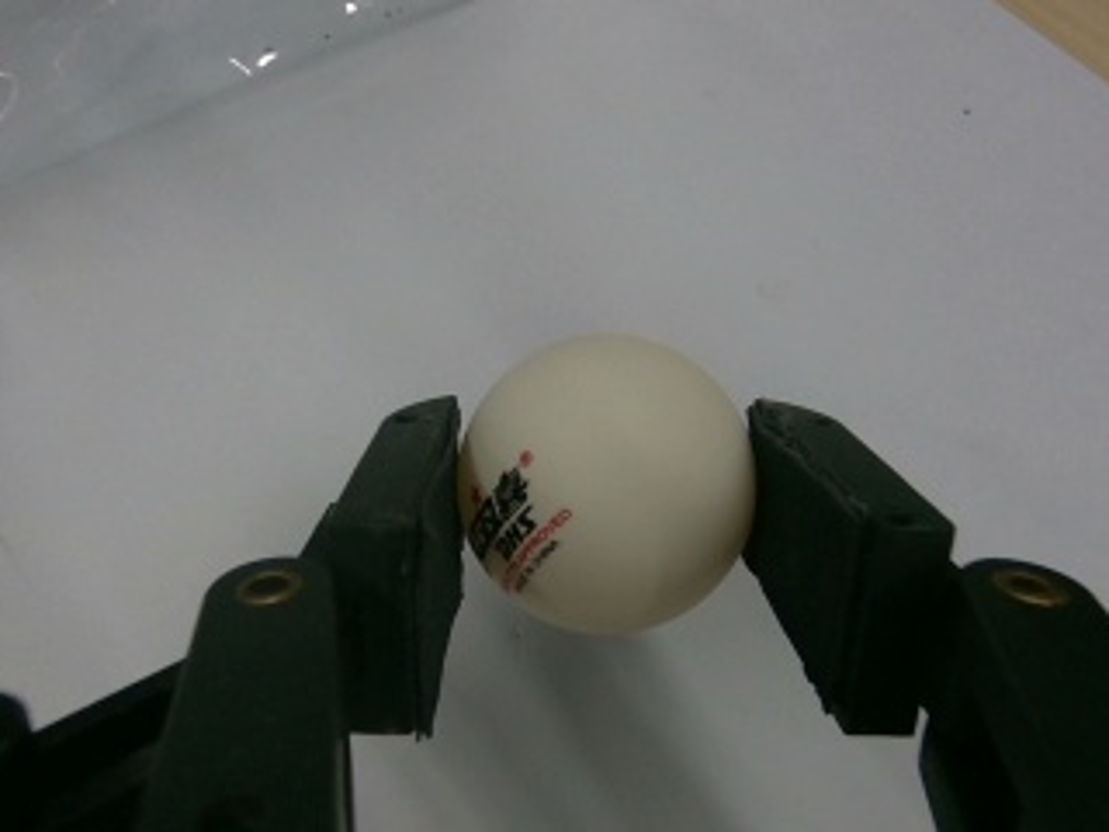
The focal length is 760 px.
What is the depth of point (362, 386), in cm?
15.1
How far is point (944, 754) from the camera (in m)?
0.066
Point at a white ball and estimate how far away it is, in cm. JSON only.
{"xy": [608, 455], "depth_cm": 7.6}
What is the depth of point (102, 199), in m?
0.165
